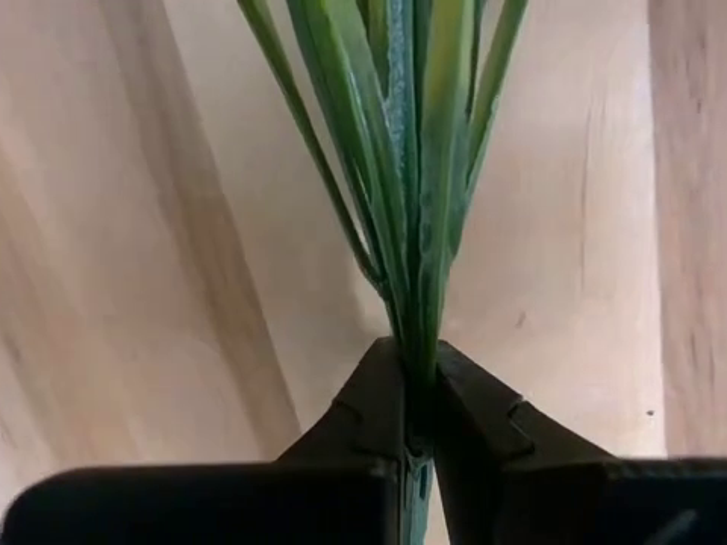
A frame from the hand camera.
Input: What is the distance between the spot at pixel (3,182) and the spot at pixel (633,447), measured point to point (inches)? Just the number.
Output: 6.4
Input: What is the distance between the spot at pixel (212,206) and the spot at pixel (547,383), measured point to point (inches)? Just the number.
Output: 3.5
Input: What is the distance between the spot at pixel (162,186) and the spot at pixel (509,438), measured point to point (inches)? Just the number.
Output: 3.4
Input: I'd like the distance from the camera to the spot at pixel (162,186). In inches, please. Just the number.
Output: 4.2
